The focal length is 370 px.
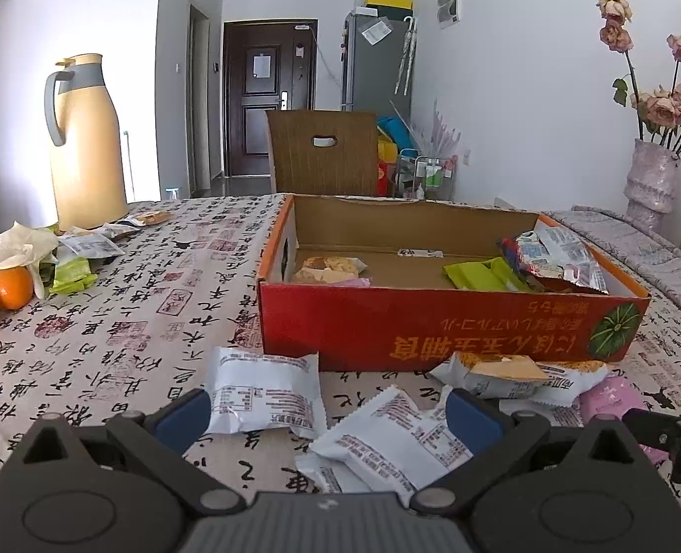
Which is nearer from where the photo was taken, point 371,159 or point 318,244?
point 318,244

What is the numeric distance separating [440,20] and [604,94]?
1668 mm

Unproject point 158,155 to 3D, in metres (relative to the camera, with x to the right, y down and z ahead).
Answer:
(-1.344, -0.920, 2.417)

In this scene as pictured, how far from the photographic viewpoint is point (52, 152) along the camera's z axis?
44.7 centimetres

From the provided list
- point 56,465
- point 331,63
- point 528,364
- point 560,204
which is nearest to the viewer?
point 56,465

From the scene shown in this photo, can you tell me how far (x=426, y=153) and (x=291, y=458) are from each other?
8.728 ft

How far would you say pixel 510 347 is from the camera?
9.72 inches

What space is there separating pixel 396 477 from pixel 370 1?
3457 mm

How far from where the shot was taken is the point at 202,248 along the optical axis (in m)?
0.443

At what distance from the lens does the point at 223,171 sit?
434.9 centimetres

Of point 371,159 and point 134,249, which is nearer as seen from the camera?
point 134,249

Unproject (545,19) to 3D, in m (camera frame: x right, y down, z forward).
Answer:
(0.802, -1.016, 1.011)

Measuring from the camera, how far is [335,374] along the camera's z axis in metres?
0.250

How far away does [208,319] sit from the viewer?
304 millimetres

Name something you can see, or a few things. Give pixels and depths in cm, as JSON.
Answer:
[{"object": "yellow thermos jug", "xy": [84, 144], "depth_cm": 46.4}, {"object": "red cardboard box", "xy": [435, 324], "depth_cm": 23.4}, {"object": "white packet", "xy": [401, 440], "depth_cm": 15.8}, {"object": "large red-and-white bag", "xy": [554, 257], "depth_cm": 28.6}, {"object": "cracker pack", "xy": [504, 371], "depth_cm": 19.7}, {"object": "chair", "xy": [326, 151], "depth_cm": 118.9}]

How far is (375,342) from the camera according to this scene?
23.9 centimetres

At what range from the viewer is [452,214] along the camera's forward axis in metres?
0.433

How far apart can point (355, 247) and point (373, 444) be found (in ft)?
1.011
